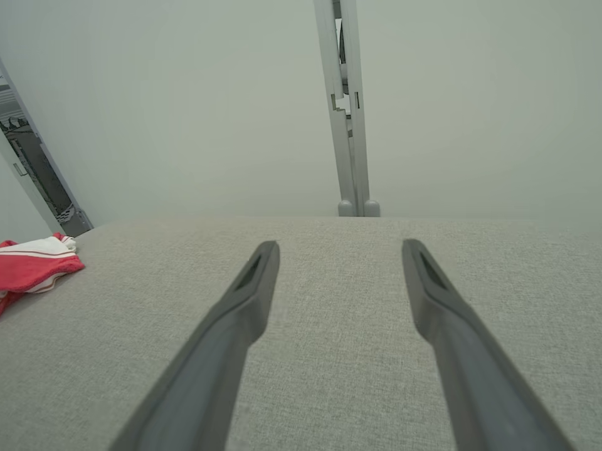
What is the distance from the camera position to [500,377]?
0.06m

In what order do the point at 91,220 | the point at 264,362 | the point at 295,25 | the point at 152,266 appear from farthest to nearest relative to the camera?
1. the point at 91,220
2. the point at 295,25
3. the point at 152,266
4. the point at 264,362

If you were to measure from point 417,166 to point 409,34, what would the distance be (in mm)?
269

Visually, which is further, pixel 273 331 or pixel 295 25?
pixel 295 25

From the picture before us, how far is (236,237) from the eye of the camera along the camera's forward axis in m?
0.46

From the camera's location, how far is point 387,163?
0.72 m

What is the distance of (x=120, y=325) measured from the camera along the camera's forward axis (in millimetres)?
334

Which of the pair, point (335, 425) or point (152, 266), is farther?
point (152, 266)

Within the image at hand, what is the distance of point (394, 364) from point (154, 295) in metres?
0.27

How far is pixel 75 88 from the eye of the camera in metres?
0.90

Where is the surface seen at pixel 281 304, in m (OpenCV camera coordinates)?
(-0.019, 0.079, 0.311)

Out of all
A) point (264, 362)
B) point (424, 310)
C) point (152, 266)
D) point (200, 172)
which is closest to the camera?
point (424, 310)

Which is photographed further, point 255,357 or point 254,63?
point 254,63

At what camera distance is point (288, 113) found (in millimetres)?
736

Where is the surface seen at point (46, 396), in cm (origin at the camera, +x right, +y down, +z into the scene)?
(-22.0, 14.8, 27.7)

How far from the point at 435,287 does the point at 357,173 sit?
0.70 m

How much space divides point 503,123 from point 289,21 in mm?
486

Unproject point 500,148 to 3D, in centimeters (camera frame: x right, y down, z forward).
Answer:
(42.0, -16.3, 61.6)

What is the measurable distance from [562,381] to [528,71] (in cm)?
58.0

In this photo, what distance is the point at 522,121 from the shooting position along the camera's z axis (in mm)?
579

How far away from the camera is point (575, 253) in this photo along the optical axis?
301 mm

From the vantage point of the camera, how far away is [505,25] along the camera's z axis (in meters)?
0.52

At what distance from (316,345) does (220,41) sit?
70.7cm
